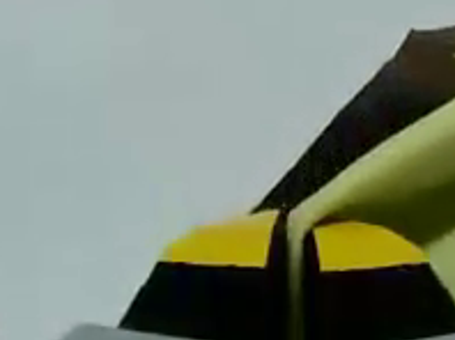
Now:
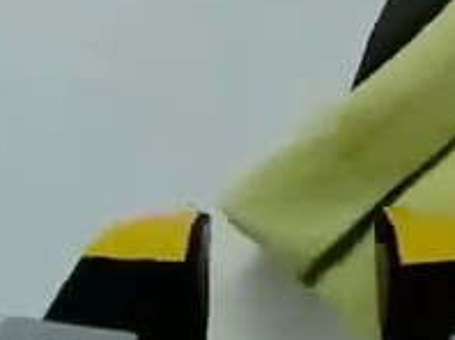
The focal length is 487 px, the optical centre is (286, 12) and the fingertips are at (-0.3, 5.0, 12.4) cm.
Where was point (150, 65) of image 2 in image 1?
[140, 58]
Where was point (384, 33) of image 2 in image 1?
[350, 114]
